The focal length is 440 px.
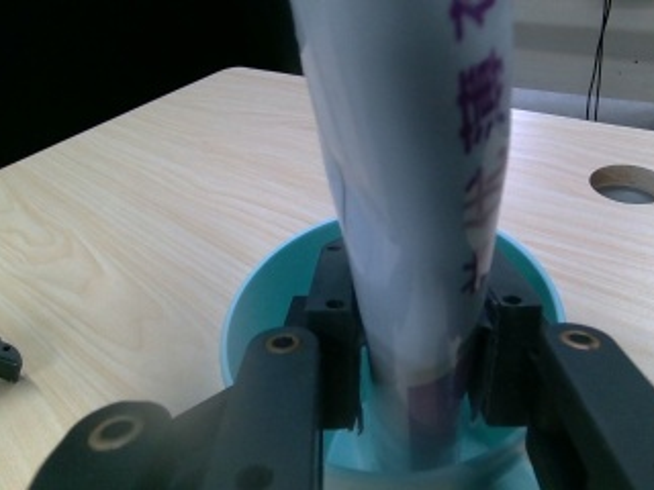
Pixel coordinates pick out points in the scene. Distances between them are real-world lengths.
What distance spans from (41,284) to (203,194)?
13.2cm

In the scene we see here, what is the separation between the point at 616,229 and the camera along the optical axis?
0.254 meters

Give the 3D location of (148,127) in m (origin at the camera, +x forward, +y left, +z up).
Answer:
(0.537, 0.208, 0.138)

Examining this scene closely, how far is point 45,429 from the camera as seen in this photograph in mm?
229

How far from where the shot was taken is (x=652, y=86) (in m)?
1.130

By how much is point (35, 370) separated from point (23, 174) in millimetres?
315

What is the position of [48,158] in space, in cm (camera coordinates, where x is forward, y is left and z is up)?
(51.7, 30.8, 9.7)

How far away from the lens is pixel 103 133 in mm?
547

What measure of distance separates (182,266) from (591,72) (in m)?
1.353

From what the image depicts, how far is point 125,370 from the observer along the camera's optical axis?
24.8 cm

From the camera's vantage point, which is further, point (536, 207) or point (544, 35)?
point (544, 35)

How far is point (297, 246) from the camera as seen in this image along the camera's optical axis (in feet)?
0.443

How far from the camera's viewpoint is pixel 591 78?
1225 millimetres

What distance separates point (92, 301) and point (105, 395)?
0.085 metres

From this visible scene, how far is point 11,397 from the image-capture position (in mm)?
251

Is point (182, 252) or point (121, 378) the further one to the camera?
point (182, 252)

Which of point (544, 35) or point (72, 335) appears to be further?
point (544, 35)

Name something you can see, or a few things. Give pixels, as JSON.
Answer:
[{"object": "tube", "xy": [413, 174]}]
